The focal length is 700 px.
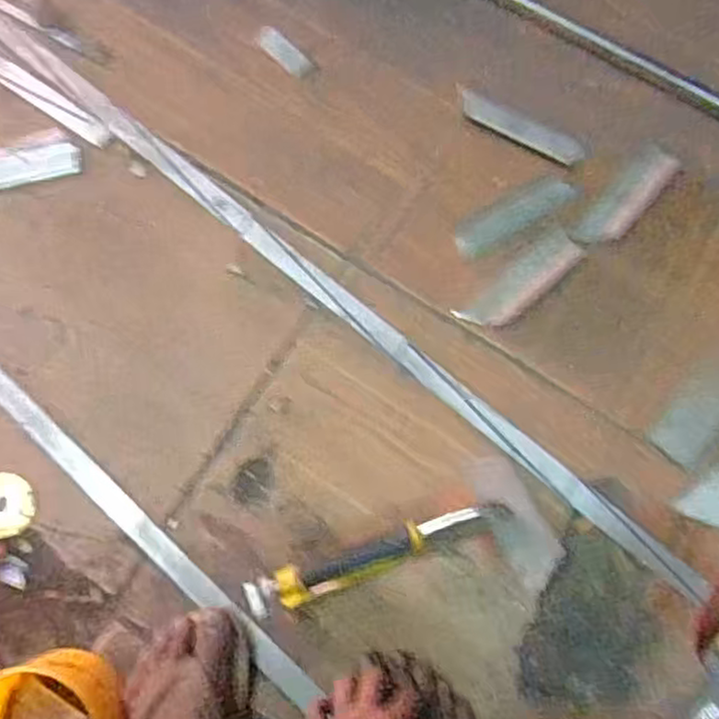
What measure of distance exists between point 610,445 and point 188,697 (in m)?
0.432

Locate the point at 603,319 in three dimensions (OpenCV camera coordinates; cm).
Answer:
(22.9, -3.7, 67.5)

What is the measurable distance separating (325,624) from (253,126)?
1.603 ft

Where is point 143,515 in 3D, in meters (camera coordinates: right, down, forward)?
(-0.200, 0.144, 0.631)

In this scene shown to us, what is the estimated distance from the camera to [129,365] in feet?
2.174

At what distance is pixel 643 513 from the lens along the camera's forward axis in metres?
0.649

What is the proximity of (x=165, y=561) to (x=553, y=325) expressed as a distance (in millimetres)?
422

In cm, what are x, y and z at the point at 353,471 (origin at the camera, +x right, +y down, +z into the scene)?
(-0.8, 10.6, 65.6)

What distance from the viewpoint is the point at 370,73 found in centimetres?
73.1

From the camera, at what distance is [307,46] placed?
73.2cm

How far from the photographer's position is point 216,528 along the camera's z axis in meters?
0.632

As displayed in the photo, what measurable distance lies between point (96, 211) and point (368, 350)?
303 mm

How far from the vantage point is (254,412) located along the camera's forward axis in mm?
656

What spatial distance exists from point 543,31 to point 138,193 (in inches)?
17.75

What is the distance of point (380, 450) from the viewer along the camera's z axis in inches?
26.01

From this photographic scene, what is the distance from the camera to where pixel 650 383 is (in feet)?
2.187

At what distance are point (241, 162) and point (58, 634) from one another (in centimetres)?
48.1

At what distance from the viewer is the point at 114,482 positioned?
0.638m
